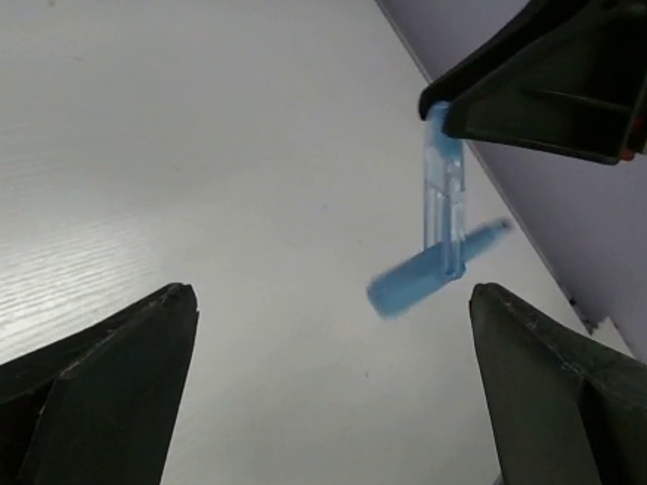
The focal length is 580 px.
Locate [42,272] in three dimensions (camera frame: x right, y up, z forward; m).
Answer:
(-0.163, -0.017, 0.343)

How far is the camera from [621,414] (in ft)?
0.213

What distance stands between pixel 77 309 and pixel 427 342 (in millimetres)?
301

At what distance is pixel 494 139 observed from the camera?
0.810 ft

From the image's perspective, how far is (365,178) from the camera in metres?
0.579

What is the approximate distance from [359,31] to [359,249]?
0.325m

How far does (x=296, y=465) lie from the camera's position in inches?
15.26

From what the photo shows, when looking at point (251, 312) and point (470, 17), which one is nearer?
point (251, 312)

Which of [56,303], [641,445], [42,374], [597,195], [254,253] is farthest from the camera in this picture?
[597,195]

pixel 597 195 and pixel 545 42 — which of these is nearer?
pixel 545 42

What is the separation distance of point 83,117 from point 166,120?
0.211 feet

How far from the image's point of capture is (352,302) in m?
0.488

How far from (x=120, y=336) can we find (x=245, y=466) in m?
0.286

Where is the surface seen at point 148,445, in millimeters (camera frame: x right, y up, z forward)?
(-35, -41, 119)

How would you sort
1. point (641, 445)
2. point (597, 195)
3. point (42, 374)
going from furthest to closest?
1. point (597, 195)
2. point (42, 374)
3. point (641, 445)

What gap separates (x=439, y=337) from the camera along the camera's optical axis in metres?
0.536

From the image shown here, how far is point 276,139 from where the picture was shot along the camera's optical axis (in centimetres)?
52.3

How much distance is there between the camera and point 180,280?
0.397 m

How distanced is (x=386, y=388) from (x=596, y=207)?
43.3cm

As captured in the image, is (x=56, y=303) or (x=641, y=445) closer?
(x=641, y=445)

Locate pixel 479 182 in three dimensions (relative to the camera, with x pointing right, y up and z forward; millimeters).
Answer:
(197, 76, 720)

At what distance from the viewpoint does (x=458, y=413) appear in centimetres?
50.5

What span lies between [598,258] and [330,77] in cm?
42.9
